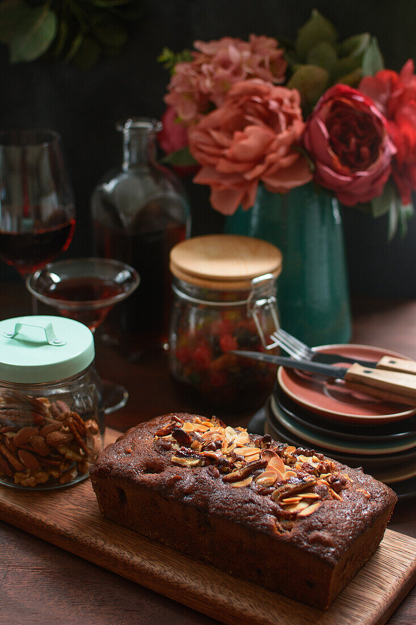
### What's the real length of the glass bottle, longest dimension? Roughly is fine. Say it as you would aloud.
Twenty-four centimetres

### wondering how long the clip-top glass jar at 224,317 is
Roughly is fine. Say it as you would aloud.
Sixteen centimetres

### Which object lies further away from the lens, the baked loaf cake or the glass bottle?
The glass bottle

### What length does the baked loaf cake have? Roughly is fine. Say it as you would aloud.
Twenty-two centimetres

